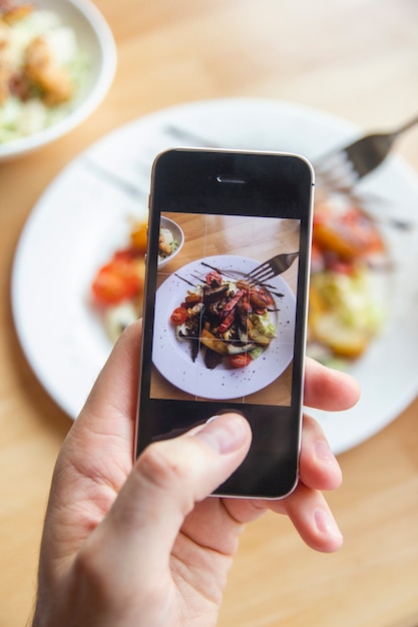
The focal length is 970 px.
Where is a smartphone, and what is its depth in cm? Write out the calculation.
Pixel: (230, 304)
Opposite edges: (224, 151), (233, 494)
Apparent size = sqrt((233 - 224)**2 + (494 - 151)**2) = 343 px
Real size ~ 12.3 cm
Depth = focal length * real size / apparent size = 970 * 12.3 / 343 = 34.8 cm
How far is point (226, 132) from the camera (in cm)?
51.6
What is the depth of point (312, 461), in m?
0.350
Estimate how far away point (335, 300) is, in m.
0.497
